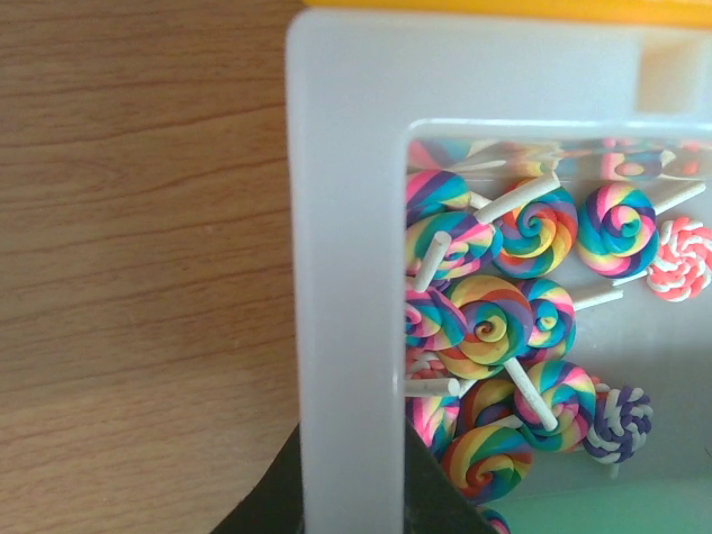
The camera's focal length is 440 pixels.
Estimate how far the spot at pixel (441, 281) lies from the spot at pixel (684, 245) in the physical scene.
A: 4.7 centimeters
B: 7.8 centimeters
B
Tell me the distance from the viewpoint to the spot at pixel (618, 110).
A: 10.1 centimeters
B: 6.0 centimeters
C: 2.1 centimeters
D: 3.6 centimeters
B
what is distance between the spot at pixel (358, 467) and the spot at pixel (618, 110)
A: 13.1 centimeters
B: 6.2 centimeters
B
